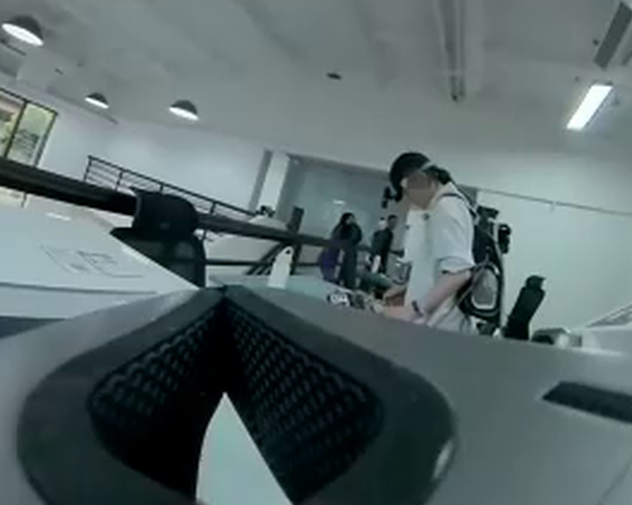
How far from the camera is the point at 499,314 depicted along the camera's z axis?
1.405 metres

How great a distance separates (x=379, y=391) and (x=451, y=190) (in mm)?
1691

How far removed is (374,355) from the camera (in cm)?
8.0

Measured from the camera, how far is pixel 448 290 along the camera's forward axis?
1459mm

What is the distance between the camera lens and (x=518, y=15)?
3.023m

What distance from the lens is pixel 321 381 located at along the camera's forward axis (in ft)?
0.267

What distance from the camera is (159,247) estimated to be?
1162 mm

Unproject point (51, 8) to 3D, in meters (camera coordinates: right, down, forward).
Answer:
(-3.511, -3.093, 3.172)

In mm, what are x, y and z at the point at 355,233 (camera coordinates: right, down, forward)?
(335, -156, 3203)

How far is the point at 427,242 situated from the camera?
161.5cm

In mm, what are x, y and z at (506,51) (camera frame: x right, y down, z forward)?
(2345, -2096, 3708)

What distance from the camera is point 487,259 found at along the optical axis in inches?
57.06

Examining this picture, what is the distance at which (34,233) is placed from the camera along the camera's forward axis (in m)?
0.360
